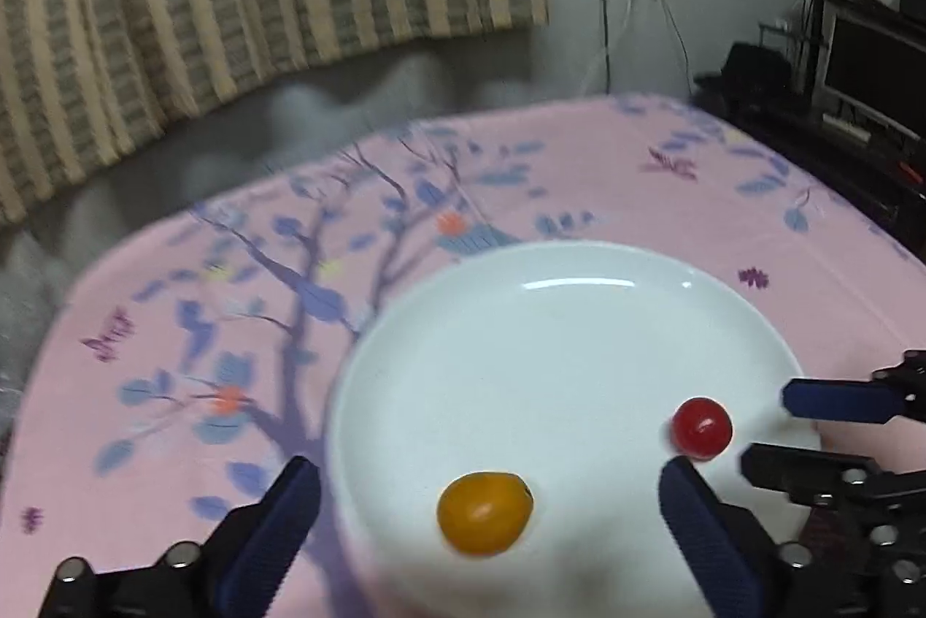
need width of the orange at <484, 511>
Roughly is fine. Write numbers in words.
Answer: Four centimetres.
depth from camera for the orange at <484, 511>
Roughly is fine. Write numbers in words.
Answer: Seventeen centimetres.
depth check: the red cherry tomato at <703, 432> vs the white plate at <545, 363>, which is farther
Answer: The white plate.
